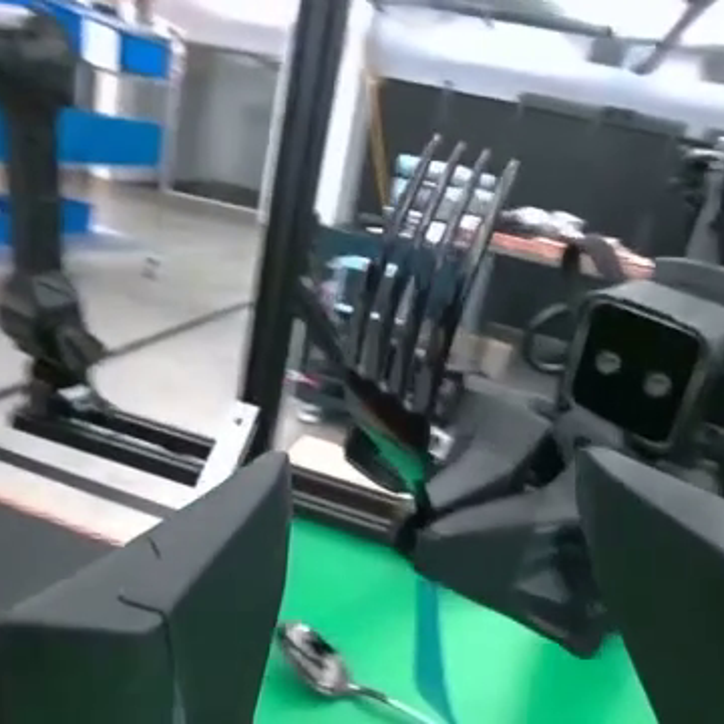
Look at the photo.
the spoon seen at (314, 660) offset from gripper (L/R): 4.7 centimetres to the left
required vertical end effector shift to the spoon seen at (314, 660), wrist frame: 28.2 centimetres down
the spoon seen at (314, 660) depth along approach from the gripper tips: 24.2 centimetres
